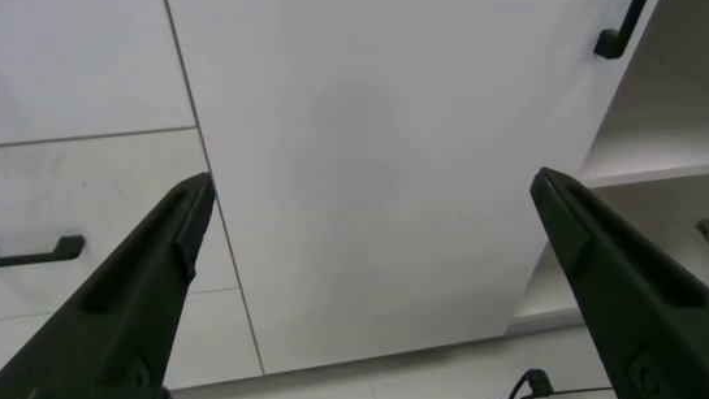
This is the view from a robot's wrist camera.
Q1. Estimate depth: the spot at column 694, row 307.
[a] 0.08 meters [b] 0.13 meters [c] 0.05 meters [d] 0.22 meters
A1. a

Q2. What distance is the spot at column 584, row 65 from the camera at?
[a] 0.13 meters [b] 0.22 meters [c] 0.39 meters
A2. c

Q3. Depth to the spot at column 184, row 204, please.
[a] 0.06 meters [b] 0.22 meters [c] 0.11 meters [d] 0.03 meters
A3. c

Q4. Which is farther from the spot the photo was taken from, the spot at column 457, row 216 or the closed door at column 374, row 126?
[a] the spot at column 457, row 216 [b] the closed door at column 374, row 126
A4. a

Q5. Checking: how far is the spot at column 622, row 7 from my camera right now?
[a] 0.78 meters [b] 0.36 meters
A5. b

